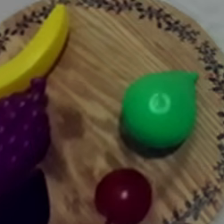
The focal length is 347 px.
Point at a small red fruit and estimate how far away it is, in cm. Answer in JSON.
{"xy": [123, 197], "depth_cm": 28.2}
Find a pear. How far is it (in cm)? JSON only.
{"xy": [158, 110], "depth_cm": 29.8}
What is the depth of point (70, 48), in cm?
38.8
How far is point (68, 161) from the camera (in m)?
0.34
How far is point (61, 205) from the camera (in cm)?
32.0
